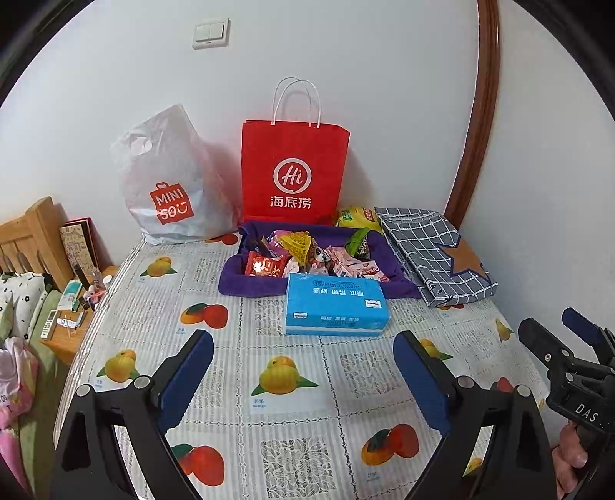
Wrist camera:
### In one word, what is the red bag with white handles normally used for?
Carrying

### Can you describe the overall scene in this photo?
A table covered with a fruit-print cloth stands against a white wall, holding two shopping bags, a purple container of colourful snack packets, a blue box and a folded cloth. Part of a bed and a small cluttered wooden surface can be seen on the left. Black and dark blue gripper parts reach in from the bottom and right.

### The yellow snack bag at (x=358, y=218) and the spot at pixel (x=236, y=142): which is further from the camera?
yellow snack bag at (x=358, y=218)

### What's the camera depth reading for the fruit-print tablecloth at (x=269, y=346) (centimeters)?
33.4

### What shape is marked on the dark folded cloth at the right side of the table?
It has a brown star on it.

